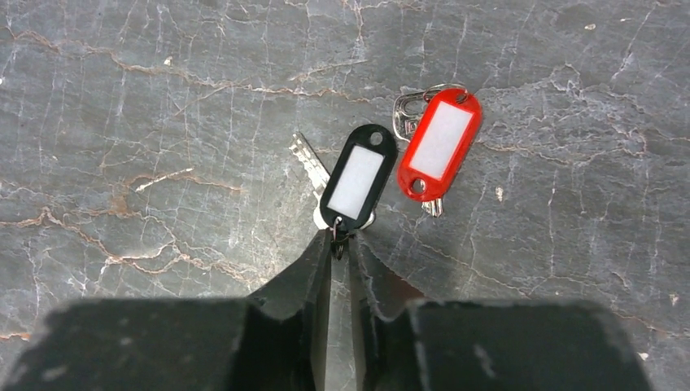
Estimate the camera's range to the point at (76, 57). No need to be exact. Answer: 19 cm
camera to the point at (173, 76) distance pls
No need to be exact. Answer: 17 cm
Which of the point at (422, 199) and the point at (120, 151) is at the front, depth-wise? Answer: The point at (422, 199)
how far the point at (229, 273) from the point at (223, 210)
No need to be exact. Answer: 3 cm
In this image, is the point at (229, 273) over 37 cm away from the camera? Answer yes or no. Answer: No
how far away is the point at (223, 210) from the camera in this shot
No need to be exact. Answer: 17 cm
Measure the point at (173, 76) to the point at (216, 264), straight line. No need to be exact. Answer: 10 cm
